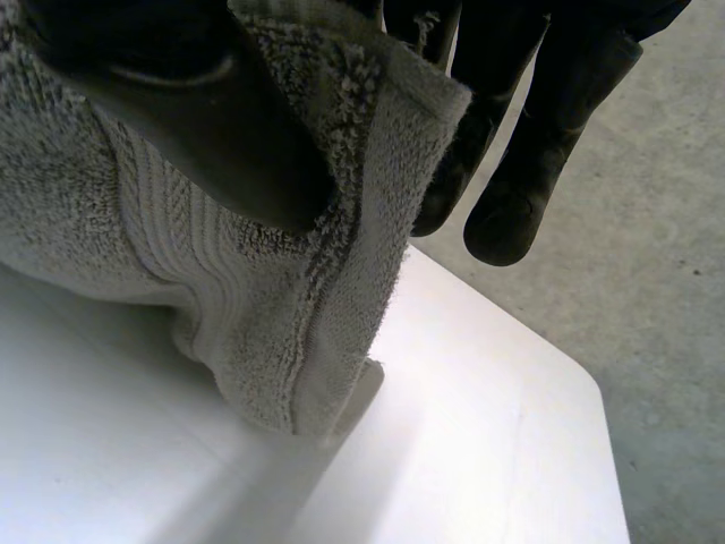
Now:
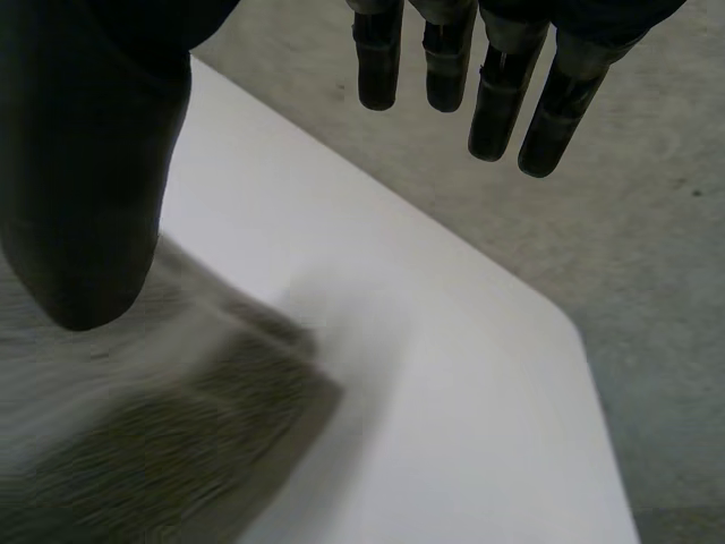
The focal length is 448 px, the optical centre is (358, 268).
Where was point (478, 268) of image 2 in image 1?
[510, 329]
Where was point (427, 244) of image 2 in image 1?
[466, 308]
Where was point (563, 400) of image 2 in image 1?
[576, 439]
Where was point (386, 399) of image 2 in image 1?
[431, 416]
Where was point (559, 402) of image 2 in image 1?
[571, 440]
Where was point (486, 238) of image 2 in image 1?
[518, 305]
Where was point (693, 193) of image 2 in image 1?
[693, 272]
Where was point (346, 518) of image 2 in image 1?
[403, 482]
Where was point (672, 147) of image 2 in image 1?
[671, 235]
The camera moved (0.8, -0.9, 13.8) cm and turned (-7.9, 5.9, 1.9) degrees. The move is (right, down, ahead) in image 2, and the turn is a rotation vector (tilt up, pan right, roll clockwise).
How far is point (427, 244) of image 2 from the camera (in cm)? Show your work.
In image 1: (466, 308)
Lens distortion: small
Corrected for the turn = (466, 308) rotated by (7.9, -5.9, -1.9) degrees = (418, 243)
Parallax in x = 418 - 427 = -9 px, too small to triangulate
Depth: about 53.8 cm
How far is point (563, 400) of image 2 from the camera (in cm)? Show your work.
In image 1: (576, 439)
Lens distortion: small
Corrected for the turn = (576, 439) rotated by (7.9, -5.9, -1.9) degrees = (518, 360)
Parallax in x = 518 - 563 = -45 px
Pixels from centre = 518 - 358 = 160 px
Depth = (focal length * move right - pixels from centre * move ahead) / parallax = (448 * 0.8 - 160 * 13.8) / (-45) = (358.4 - 2208) / (-45) = -1849.6 / (-45) = 41.1 cm
